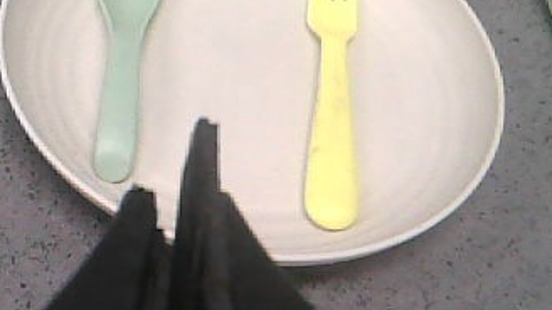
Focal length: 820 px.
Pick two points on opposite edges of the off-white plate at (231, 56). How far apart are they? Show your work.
Physical size ≈ 22.1 cm
Opposite edges: (2, 0), (498, 137)
Size in pixels = √((498 - 2)² + (137 - 0)²) = 515 px
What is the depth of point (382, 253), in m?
0.339
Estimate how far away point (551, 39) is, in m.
0.439
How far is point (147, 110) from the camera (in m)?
0.370
